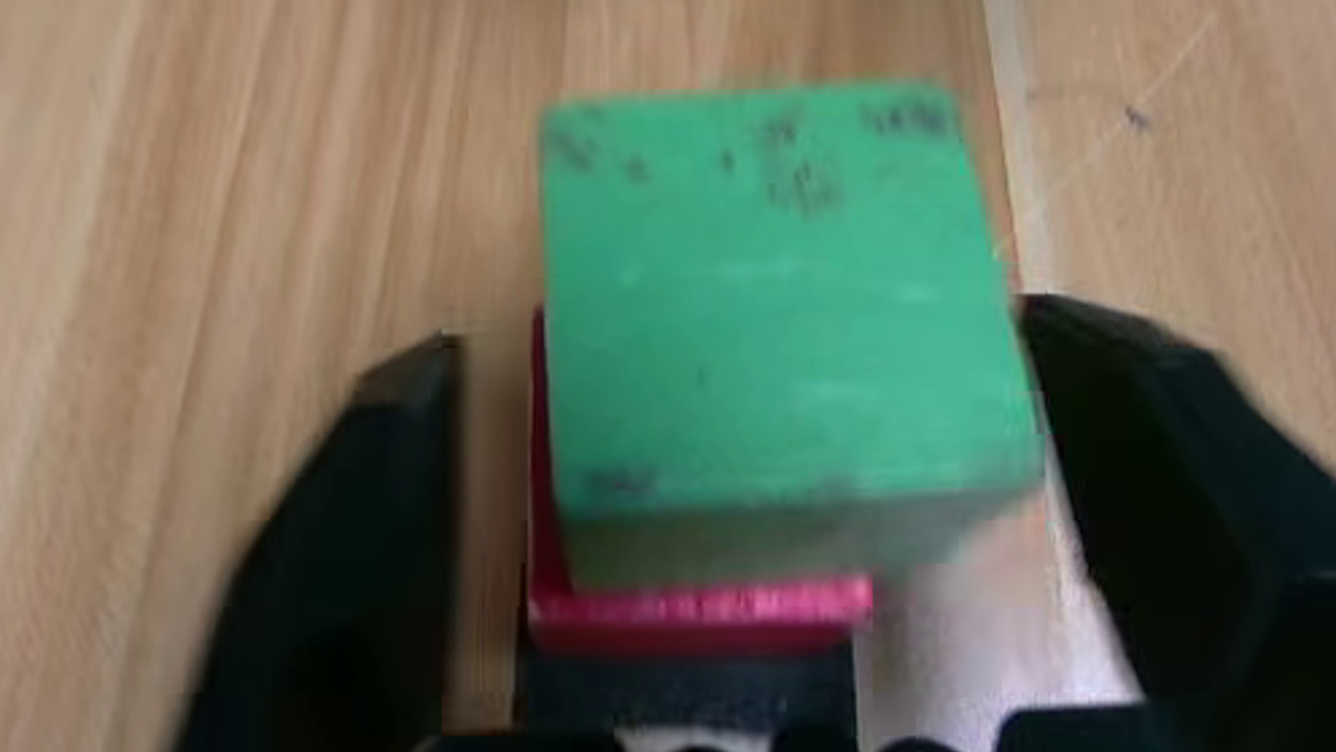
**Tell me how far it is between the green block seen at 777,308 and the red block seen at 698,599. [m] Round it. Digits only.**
0.04

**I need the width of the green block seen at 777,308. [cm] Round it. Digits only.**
5

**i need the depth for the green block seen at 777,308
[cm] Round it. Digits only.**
11

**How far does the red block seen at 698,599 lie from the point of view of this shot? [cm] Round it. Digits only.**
12

